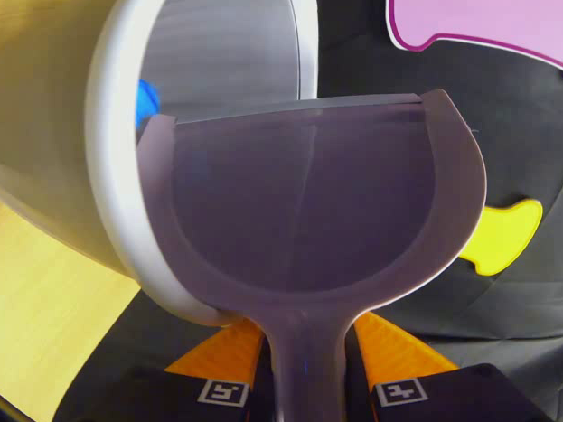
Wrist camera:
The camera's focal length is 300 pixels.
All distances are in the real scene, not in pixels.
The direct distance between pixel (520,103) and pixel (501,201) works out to 6 in.
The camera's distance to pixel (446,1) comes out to 8 in.
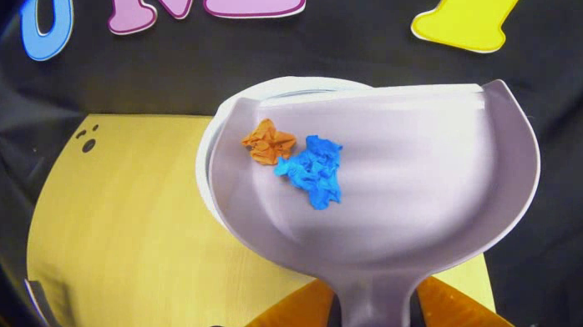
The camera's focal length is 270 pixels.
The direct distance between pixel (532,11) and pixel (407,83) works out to 10 in.
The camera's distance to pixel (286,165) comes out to 7 in.
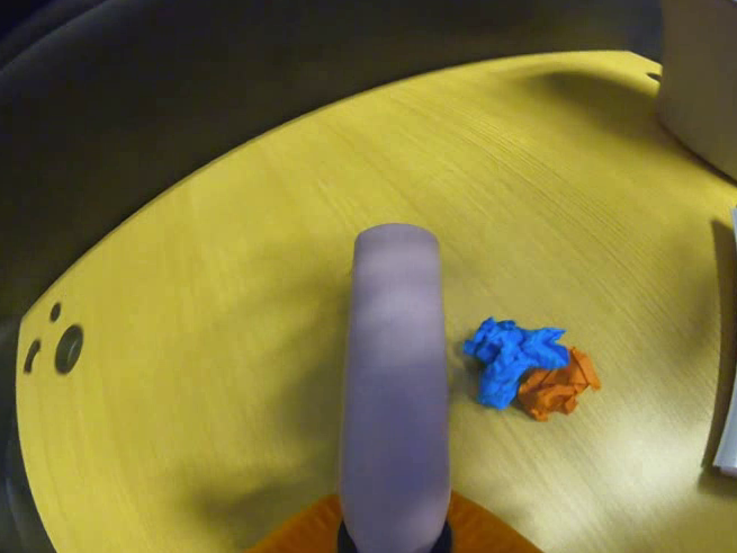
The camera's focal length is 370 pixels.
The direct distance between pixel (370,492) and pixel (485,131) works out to 13 in.
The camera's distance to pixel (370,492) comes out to 4 in.
